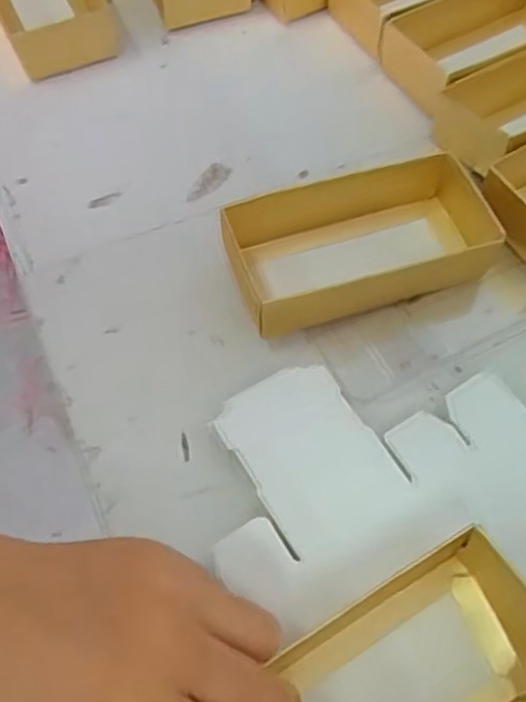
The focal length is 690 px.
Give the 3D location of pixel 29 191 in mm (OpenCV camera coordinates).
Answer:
(-121, -83, 368)

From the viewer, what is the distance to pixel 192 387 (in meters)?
0.312

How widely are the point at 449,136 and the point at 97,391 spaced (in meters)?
0.238

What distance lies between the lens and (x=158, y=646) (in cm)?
19.0

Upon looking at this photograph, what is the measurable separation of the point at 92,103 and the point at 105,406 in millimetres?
188

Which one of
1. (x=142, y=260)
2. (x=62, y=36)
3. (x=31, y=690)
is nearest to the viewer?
(x=31, y=690)

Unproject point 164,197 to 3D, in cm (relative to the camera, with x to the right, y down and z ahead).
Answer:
(-5.1, -7.9, 36.3)

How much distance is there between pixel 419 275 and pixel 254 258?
0.264ft

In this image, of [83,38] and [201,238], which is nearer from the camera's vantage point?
[201,238]

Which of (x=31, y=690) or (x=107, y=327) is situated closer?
(x=31, y=690)

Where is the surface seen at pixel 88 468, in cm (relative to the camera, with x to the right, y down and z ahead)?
(-7.2, 4.9, 29.3)

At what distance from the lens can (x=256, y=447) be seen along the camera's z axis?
28.3 cm

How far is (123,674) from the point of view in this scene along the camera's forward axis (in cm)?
18.5

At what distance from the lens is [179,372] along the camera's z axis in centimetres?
31.6

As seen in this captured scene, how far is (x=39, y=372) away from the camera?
1178 mm

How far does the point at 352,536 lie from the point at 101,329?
5.87 inches

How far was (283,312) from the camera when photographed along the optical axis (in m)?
0.293

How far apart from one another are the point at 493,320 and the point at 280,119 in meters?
0.168

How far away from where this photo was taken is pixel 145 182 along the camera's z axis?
1.206ft

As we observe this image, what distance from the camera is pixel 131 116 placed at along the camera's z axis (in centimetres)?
38.8

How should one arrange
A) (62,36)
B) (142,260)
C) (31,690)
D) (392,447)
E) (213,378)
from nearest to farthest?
(31,690) < (392,447) < (213,378) < (142,260) < (62,36)

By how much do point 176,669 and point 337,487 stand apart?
108 mm

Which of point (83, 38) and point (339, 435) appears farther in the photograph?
point (83, 38)
